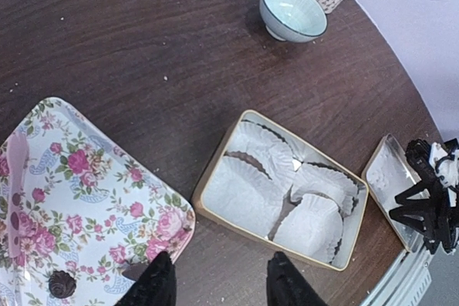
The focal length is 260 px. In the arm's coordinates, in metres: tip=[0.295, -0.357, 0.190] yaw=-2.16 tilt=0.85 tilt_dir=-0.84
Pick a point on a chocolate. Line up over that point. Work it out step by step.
Chocolate: pixel (62, 284)
Where the gripper would land: (174, 243)
Error right in the image ≈ -0.114 m
Error up in the image ≈ -0.054 m
Image right, in the arm's axes = (cos(yaw), sin(yaw)) = (cos(-2.16), sin(-2.16)) = (-0.556, -0.831)
Image up, in the arm's axes = (-sin(yaw), cos(yaw)) = (0.831, -0.556)
Move = error right × image right + error up × image up = -0.114 × (-0.556, -0.831) + (-0.054) × (0.831, -0.556) = (0.019, 0.125) m
Target = tip + move = (0.295, -0.357) + (0.019, 0.125) = (0.314, -0.232) m
Length of the move = √(0.019² + 0.125²) = 0.126 m
Lined up to begin with (within 0.02 m)? 0.126 ≥ 0.02, so no
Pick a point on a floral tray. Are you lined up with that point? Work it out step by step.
Floral tray: pixel (98, 214)
Where the gripper would land: (174, 243)
Error right in the image ≈ -0.079 m
Error up in the image ≈ 0.023 m
Image right, in the arm's axes = (cos(yaw), sin(yaw)) = (cos(-2.16), sin(-2.16)) = (-0.556, -0.831)
Image up, in the arm's axes = (-sin(yaw), cos(yaw)) = (0.831, -0.556)
Move = error right × image right + error up × image up = -0.079 × (-0.556, -0.831) + 0.023 × (0.831, -0.556) = (0.063, 0.053) m
Target = tip + move = (0.295, -0.357) + (0.063, 0.053) = (0.358, -0.304) m
Length of the move = √(0.063² + 0.053²) = 0.082 m
Lined up (within 0.02 m)? 0.082 ≥ 0.02, so no
